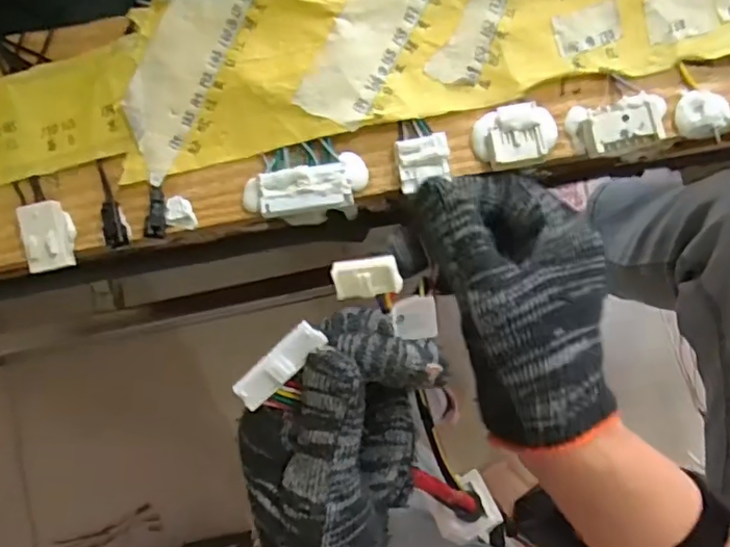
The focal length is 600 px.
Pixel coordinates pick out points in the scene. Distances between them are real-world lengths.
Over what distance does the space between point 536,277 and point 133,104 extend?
0.182m

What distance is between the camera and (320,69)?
10.06 inches

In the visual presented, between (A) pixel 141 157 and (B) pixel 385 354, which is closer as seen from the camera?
(B) pixel 385 354

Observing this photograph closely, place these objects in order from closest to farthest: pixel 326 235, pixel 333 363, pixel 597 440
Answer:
1. pixel 333 363
2. pixel 597 440
3. pixel 326 235

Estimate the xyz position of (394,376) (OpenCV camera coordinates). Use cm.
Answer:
(1.1, 3.8, 21.9)

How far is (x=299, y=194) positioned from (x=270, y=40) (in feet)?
0.226

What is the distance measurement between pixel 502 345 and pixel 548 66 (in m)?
0.125

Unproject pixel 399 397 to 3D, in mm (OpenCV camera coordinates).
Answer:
(15, 54, 260)

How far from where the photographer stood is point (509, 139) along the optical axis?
0.829 ft

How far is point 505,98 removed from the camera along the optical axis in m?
0.259

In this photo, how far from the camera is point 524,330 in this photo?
0.229m

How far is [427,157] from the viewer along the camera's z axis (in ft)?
0.819

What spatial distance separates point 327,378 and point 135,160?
12.7 centimetres

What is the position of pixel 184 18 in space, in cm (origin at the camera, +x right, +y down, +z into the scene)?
(-7.6, -10.8, 25.9)

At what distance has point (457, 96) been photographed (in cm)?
25.9

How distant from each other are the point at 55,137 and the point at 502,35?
0.197 metres

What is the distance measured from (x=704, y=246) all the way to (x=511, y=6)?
22.1cm

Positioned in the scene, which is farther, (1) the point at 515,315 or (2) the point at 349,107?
(2) the point at 349,107

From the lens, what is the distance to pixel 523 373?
0.231m

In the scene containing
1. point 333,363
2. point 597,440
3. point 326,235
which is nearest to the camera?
point 333,363

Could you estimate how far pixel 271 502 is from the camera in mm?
228

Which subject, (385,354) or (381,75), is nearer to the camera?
(385,354)

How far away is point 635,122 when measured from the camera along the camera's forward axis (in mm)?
250
